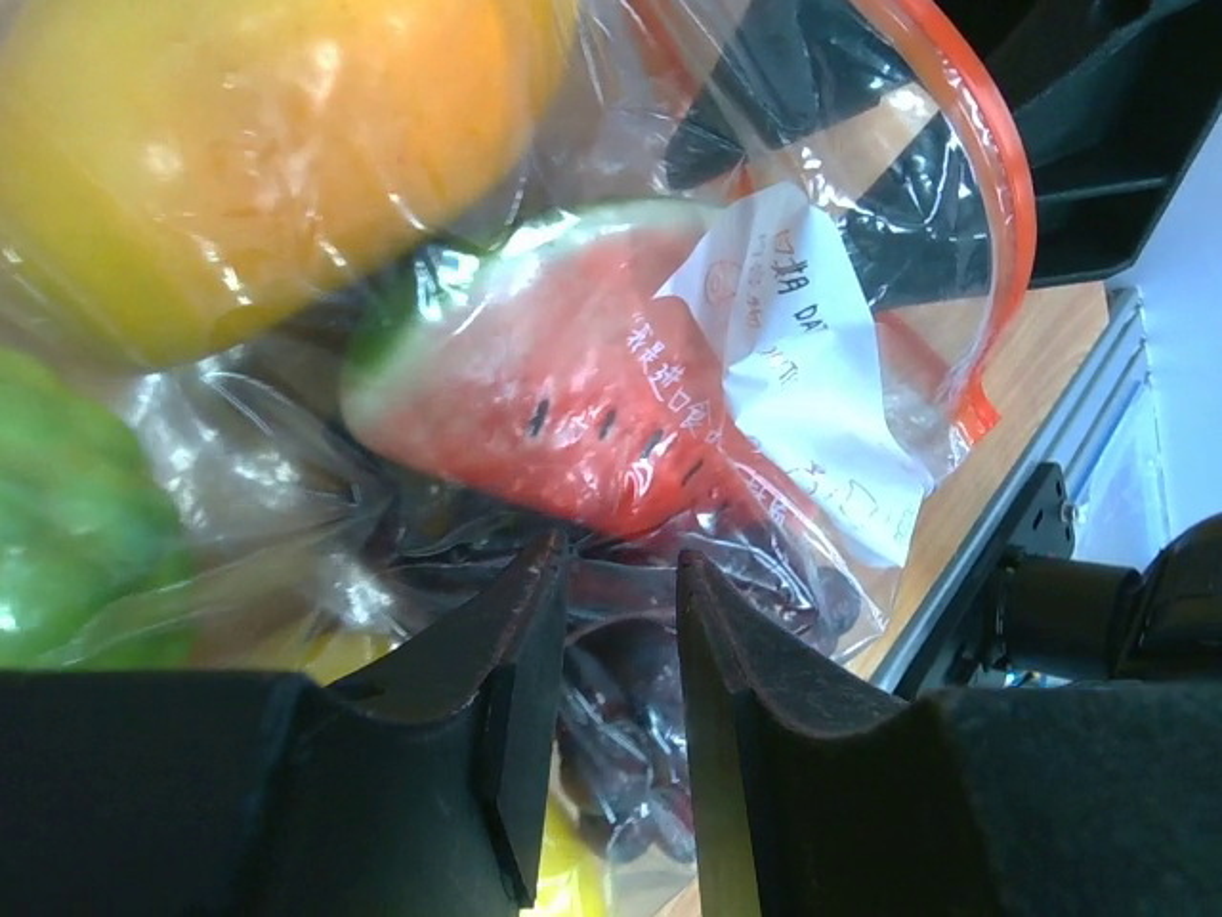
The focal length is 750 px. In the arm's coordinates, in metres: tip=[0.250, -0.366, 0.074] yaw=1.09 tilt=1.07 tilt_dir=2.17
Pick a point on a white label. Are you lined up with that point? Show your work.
White label: pixel (783, 365)
Where the gripper would land if it went straight down: (600, 555)
Gap right in the image ≈ 0.027 m
Gap up in the image ≈ 0.040 m
Image right, in the arm's axes = (cos(yaw), sin(yaw)) = (cos(1.09), sin(1.09)) = (0.462, 0.887)
Image up, in the arm's axes = (-sin(yaw), cos(yaw)) = (-0.887, 0.462)
Move = gap right · image right + gap up · image up = 0.027 · (0.462, 0.887) + 0.040 · (-0.887, 0.462) = (-0.023, 0.042) m
Goal = tip + move = (0.250, -0.366) + (-0.023, 0.042) = (0.227, -0.324) m
Length of the move = √((-0.023)² + 0.042²) = 0.048 m
Lined up (within 0.02 m)? 0.048 ≥ 0.02, so no
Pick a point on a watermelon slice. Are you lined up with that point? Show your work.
Watermelon slice: pixel (554, 411)
Where the gripper would land if it went straight down: (600, 555)
Gap right in the image ≈ -0.017 m
Gap up in the image ≈ 0.028 m
Image right, in the arm's axes = (cos(yaw), sin(yaw)) = (cos(1.09), sin(1.09)) = (0.462, 0.887)
Image up, in the arm's axes = (-sin(yaw), cos(yaw)) = (-0.887, 0.462)
Move = gap right · image right + gap up · image up = -0.017 · (0.462, 0.887) + 0.028 · (-0.887, 0.462) = (-0.033, -0.002) m
Goal = tip + move = (0.250, -0.366) + (-0.033, -0.002) = (0.217, -0.368) m
Length of the move = √((-0.033)² + (-0.002)²) = 0.033 m
Lined up (within 0.02 m)? 0.033 ≥ 0.02, so no
